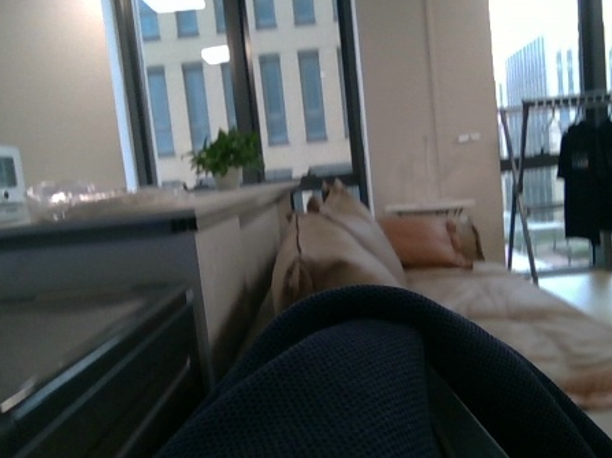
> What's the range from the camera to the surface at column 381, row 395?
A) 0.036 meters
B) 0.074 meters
B) 0.074 meters
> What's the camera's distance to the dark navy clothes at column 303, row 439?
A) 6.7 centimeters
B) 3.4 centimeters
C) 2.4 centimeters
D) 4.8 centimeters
A) 6.7 centimeters
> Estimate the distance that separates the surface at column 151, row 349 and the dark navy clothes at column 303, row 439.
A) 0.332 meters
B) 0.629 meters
B) 0.629 meters
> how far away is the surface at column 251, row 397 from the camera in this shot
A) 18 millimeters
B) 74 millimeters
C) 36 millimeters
B) 74 millimeters
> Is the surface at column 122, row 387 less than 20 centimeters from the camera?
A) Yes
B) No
B) No
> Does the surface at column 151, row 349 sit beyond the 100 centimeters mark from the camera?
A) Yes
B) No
B) No
